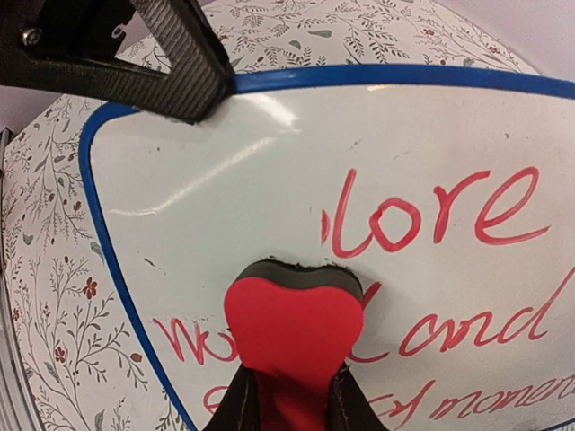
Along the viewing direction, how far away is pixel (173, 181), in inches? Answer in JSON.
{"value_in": 3.5}
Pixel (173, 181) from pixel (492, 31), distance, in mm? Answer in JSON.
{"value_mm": 483}
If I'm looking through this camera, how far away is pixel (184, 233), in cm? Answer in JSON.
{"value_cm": 9.4}
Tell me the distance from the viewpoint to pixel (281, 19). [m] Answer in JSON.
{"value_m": 0.363}
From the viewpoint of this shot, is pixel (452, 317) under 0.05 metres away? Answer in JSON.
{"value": false}
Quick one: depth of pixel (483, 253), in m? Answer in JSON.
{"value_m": 0.084}
